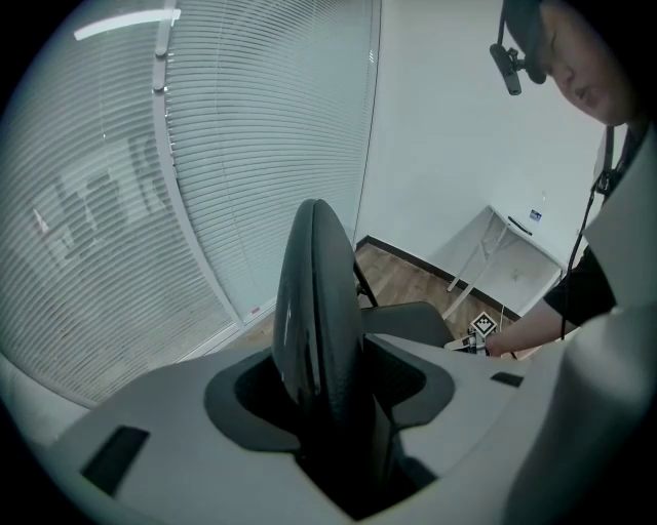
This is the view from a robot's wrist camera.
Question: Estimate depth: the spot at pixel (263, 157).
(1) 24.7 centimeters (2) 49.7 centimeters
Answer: (2) 49.7 centimeters

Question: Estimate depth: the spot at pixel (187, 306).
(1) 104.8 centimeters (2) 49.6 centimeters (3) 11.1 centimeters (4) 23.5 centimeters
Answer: (2) 49.6 centimeters

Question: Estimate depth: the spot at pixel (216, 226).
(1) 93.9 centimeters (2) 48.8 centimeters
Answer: (2) 48.8 centimeters

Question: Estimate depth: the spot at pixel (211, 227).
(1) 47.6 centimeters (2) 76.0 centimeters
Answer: (1) 47.6 centimeters

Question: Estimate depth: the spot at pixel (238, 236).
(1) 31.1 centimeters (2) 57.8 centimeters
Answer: (2) 57.8 centimeters

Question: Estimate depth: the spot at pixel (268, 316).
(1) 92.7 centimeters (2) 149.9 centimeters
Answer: (1) 92.7 centimeters

